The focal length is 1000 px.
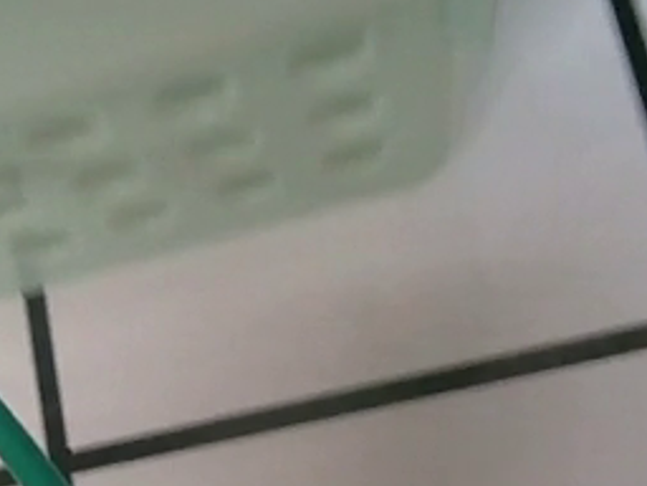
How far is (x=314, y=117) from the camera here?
12.1 cm

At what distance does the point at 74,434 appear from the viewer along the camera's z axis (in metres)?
0.154

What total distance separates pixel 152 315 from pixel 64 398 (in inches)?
0.78

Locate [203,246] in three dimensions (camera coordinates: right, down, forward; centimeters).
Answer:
(-1.9, 0.1, 16.1)

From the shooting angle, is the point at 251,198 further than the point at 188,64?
Yes

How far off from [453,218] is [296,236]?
0.024m

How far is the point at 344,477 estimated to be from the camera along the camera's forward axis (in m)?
0.147

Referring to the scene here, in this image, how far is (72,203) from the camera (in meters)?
0.128

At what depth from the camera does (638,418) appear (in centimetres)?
14.5

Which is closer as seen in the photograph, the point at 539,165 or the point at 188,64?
the point at 188,64

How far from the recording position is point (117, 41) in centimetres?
8.1

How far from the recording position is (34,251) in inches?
5.61

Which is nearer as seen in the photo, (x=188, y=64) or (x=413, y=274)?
(x=188, y=64)

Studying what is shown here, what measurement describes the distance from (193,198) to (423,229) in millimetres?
38

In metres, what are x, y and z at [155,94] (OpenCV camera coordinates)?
(-0.017, -0.015, 0.103)

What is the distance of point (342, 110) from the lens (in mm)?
122

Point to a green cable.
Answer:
(21, 449)

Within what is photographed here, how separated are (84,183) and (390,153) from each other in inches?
1.66
